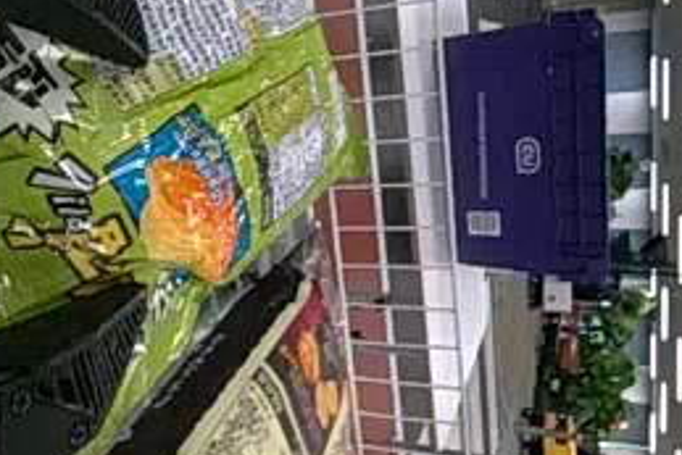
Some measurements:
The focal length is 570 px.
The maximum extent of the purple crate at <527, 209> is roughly 0.499 meters.
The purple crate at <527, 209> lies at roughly 1.169 meters from the camera.
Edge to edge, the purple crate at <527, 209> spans 0.299 meters.
